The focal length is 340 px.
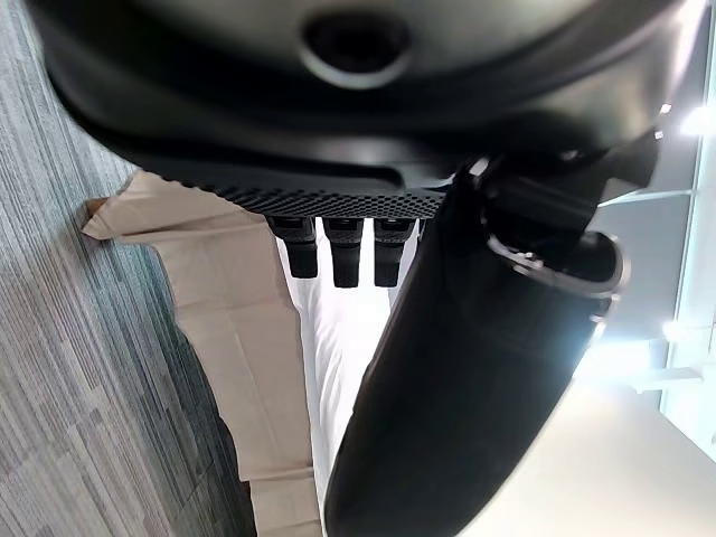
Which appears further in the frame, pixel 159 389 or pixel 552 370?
pixel 159 389

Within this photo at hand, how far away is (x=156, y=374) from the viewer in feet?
3.069

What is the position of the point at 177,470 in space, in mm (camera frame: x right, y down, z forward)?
(-579, 555, 994)

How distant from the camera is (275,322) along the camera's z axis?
83.7cm

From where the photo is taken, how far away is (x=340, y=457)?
8.4 cm

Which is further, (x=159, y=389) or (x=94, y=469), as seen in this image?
(x=159, y=389)

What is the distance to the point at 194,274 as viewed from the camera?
805 millimetres

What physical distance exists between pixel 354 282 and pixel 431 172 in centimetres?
14.7

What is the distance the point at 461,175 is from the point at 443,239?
0.043 feet

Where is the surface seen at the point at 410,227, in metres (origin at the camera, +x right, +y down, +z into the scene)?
(0.016, -0.024, 0.149)

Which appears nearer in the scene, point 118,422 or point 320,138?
point 320,138

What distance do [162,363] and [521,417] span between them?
3.664ft

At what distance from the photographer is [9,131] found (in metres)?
0.601

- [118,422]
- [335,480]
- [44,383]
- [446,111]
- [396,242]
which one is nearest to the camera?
[446,111]

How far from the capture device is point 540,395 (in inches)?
2.50

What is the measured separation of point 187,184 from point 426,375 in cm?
6.3

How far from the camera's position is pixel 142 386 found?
0.886 meters

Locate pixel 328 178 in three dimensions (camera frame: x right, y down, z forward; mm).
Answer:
(-9, -19, 63)

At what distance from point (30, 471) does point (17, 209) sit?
0.482 metres

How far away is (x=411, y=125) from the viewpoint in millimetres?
50

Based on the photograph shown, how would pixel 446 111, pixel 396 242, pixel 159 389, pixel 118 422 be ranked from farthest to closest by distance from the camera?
pixel 159 389 > pixel 118 422 > pixel 396 242 > pixel 446 111

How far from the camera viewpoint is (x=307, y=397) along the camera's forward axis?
0.897 metres

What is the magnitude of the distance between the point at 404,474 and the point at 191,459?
1.257 metres
